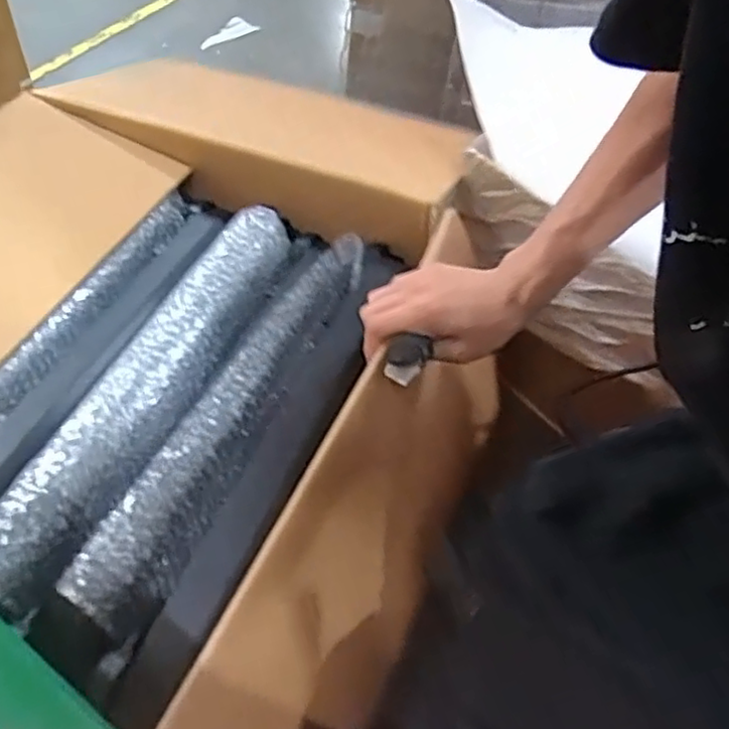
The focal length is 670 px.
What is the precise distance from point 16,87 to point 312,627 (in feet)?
5.076

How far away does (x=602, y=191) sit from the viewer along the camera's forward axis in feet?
1.599

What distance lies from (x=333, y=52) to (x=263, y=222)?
1644mm

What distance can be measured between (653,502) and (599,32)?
270 millimetres

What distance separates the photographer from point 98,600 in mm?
478

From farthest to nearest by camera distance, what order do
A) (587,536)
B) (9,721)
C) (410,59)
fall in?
(410,59), (587,536), (9,721)

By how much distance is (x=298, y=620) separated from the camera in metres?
0.475

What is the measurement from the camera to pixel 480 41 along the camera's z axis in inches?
31.25

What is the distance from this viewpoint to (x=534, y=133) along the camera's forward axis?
0.848 metres

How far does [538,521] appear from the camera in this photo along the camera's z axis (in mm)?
430

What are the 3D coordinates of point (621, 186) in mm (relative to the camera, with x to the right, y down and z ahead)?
(177, -128, 482)

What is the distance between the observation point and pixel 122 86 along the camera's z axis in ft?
2.592

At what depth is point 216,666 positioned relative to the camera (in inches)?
16.31

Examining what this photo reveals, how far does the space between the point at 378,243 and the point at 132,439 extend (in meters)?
0.327

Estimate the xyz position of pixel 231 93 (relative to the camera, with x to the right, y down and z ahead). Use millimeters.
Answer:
(-179, -365, 834)

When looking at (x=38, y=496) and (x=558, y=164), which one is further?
(x=558, y=164)

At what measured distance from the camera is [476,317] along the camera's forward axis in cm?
53.1

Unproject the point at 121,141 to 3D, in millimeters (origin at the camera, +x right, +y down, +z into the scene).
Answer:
(-300, -274, 757)

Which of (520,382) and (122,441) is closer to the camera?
(122,441)

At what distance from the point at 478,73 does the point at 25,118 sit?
1.868ft

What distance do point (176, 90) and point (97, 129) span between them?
0.117 metres

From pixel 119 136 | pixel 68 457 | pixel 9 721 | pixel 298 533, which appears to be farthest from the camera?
pixel 119 136

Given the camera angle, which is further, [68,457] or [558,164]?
[558,164]
